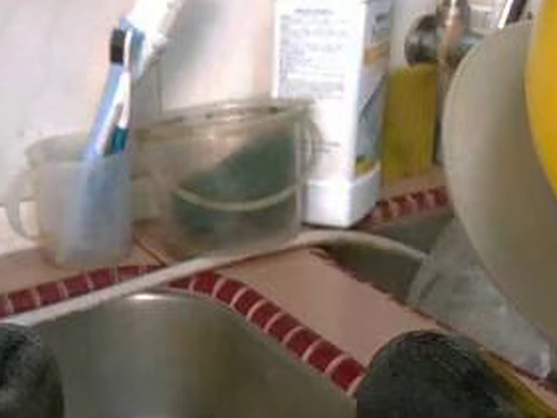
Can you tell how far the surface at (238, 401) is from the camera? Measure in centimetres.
Approximately 51.0 centimetres.
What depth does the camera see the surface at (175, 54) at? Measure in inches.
I'd say 23.7 inches.
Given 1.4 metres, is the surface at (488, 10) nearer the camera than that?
Yes.
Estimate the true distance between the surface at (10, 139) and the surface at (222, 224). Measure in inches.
approx 6.3 inches
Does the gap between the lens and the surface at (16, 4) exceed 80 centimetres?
No.
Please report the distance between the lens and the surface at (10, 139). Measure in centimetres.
Its depth is about 54.1 centimetres.
